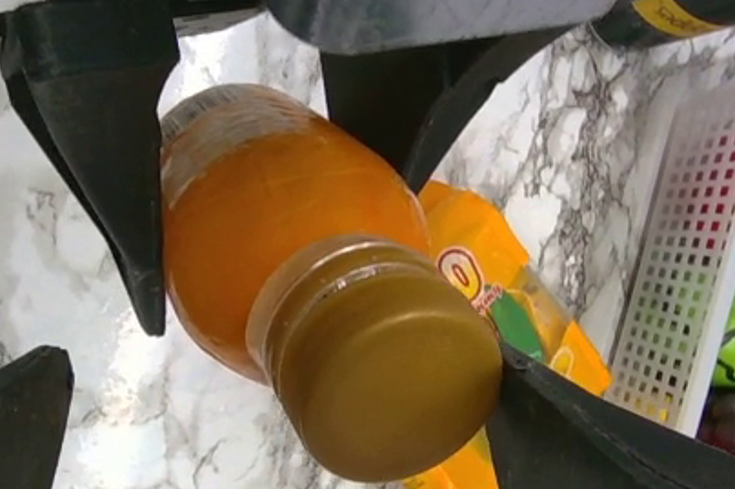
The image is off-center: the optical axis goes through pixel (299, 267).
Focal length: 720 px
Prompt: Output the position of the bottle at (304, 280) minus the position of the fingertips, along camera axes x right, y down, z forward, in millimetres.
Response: 7, -17, -16

